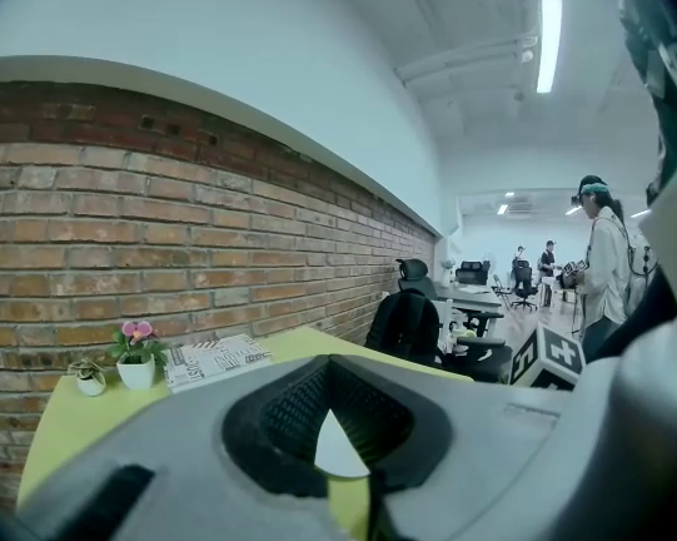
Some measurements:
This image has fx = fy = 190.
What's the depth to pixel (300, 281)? Maybe 726 millimeters.
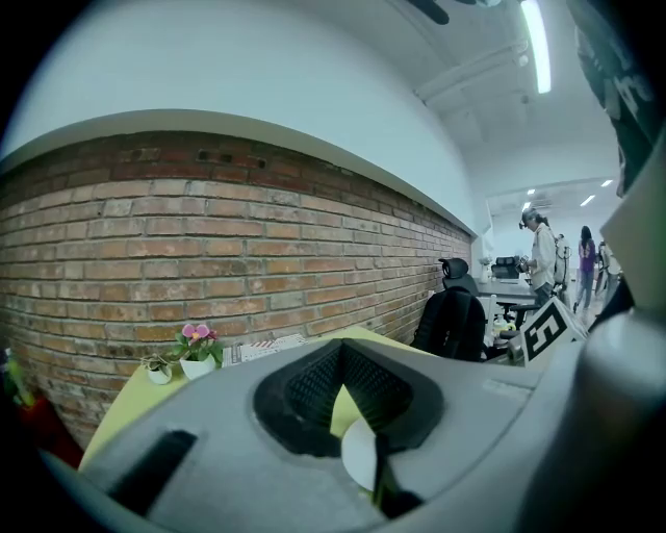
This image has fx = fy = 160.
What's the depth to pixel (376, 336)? Maybe 549 millimeters.
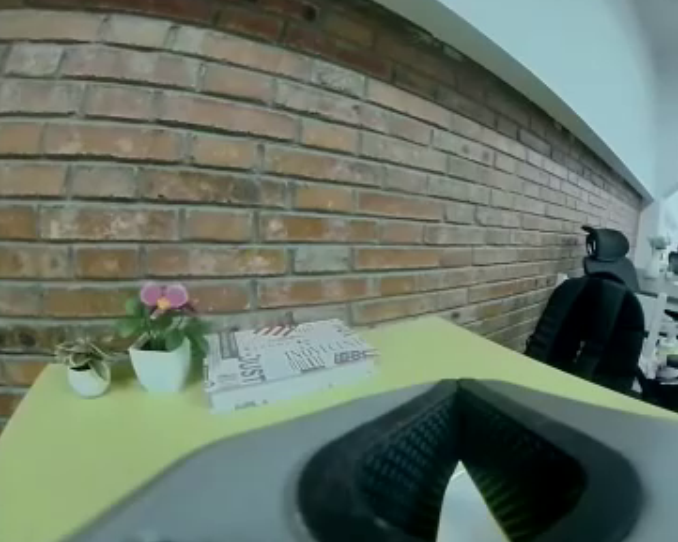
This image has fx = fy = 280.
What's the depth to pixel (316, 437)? Maybe 81 millimeters.
